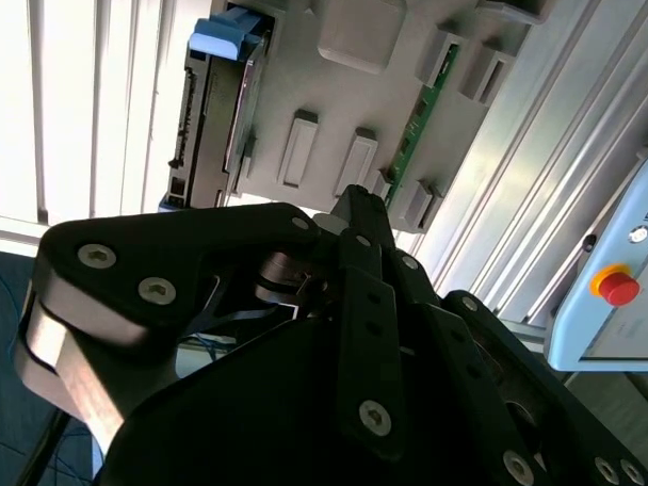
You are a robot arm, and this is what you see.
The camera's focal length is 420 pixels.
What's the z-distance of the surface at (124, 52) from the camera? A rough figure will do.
Approx. 29 cm.

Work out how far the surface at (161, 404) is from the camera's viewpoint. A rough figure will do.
Approx. 6 cm.

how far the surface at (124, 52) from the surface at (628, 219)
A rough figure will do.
Approx. 40 cm.

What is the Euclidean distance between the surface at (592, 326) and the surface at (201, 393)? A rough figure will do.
Approx. 44 cm.

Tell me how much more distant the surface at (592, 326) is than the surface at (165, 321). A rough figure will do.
Approx. 33 cm.

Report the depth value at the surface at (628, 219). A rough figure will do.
Approx. 34 cm.

